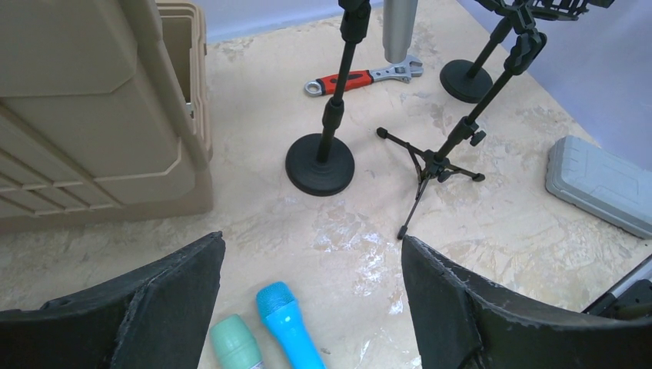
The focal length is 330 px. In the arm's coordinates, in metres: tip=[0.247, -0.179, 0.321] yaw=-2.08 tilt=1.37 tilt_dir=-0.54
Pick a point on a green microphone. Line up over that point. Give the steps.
Green microphone: at (231, 337)
Going straight down, the gripper lands at: (290, 324)
Gap right in the picture: about -0.064 m
Gap up in the picture: about -0.015 m
Picture right, in the arm's axes = (cos(yaw), sin(yaw)) = (cos(-2.08), sin(-2.08)) = (-0.487, -0.873)
Picture up, in the arm's axes = (-sin(yaw), cos(yaw)) = (0.873, -0.487)
Move = gap right * picture right + gap up * picture up = -0.064 * (-0.487, -0.873) + (-0.015) * (0.873, -0.487) = (0.018, 0.063) m
Target = tip + move = (0.247, -0.179) + (0.018, 0.063) = (0.265, -0.116) m
Length of the move = sqrt(0.018^2 + 0.063^2) = 0.066 m
Lined up already (within 0.02 m)? 0.066 >= 0.02, so no
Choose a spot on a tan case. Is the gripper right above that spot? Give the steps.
Tan case: at (107, 150)
Going straight down, the gripper lands at: (290, 324)
Gap right in the picture: about -0.117 m
Gap up in the picture: about 0.058 m
Picture right, in the arm's axes = (cos(yaw), sin(yaw)) = (cos(-2.08), sin(-2.08)) = (-0.487, -0.873)
Picture up, in the arm's axes = (-sin(yaw), cos(yaw)) = (0.873, -0.487)
Move = gap right * picture right + gap up * picture up = -0.117 * (-0.487, -0.873) + 0.058 * (0.873, -0.487) = (0.108, 0.074) m
Target = tip + move = (0.247, -0.179) + (0.108, 0.074) = (0.355, -0.105) m
Length of the move = sqrt(0.108^2 + 0.074^2) = 0.131 m
Lined up (within 0.02 m)? 0.131 >= 0.02, so no
